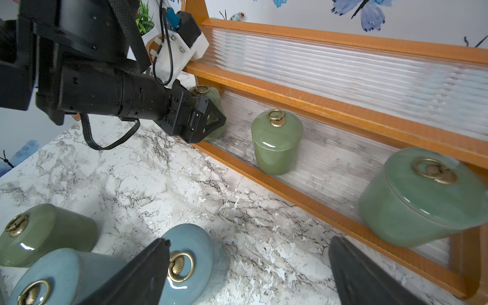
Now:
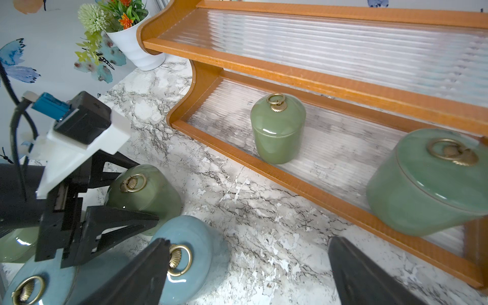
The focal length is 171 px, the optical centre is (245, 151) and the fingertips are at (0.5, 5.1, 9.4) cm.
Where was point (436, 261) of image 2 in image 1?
[423, 271]
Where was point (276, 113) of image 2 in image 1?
[275, 128]
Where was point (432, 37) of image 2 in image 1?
[417, 66]
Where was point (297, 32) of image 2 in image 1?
[295, 54]
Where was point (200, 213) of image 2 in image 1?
[200, 221]
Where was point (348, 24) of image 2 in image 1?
[342, 49]
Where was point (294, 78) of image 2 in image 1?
[293, 99]
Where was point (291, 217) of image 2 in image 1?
[288, 227]
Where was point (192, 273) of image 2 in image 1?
[194, 280]
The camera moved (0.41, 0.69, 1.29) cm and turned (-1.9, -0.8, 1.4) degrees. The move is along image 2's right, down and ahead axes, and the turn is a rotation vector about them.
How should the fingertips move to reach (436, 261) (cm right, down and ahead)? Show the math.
Match in image 1: (423, 271)
Lens distortion: small
Without the rotation = (423, 271) rotated by (1.9, 0.8, -1.4) degrees = (427, 260)
Shift in x = 427 - 436 = -9 px, too small to triangulate
Estimated depth ≈ 17.8 cm
Right of the camera ≈ 19.9 cm
Down from the camera ≈ 10.7 cm
From the fingertips = (right, down, depth) - fingertips = (19.9, 10.7, 17.8) - (0.5, 5.1, 9.4) = (19.4, 5.6, 8.4) cm
Between the fingers? no
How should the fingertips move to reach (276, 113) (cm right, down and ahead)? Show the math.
Match in image 1: (275, 128)
Lens distortion: small
Without the rotation = (275, 128) rotated by (1.9, 0.8, -1.4) degrees = (277, 121)
Shift in y = 121 - 113 = 8 px, too small to triangulate
Estimated depth ≈ 21.8 cm
Right of the camera ≈ 4.0 cm
Down from the camera ≈ -4.4 cm
From the fingertips = (right, down, depth) - fingertips = (4.0, -4.4, 21.8) - (0.5, 5.1, 9.4) = (3.5, -9.5, 12.4) cm
Between the fingers? no
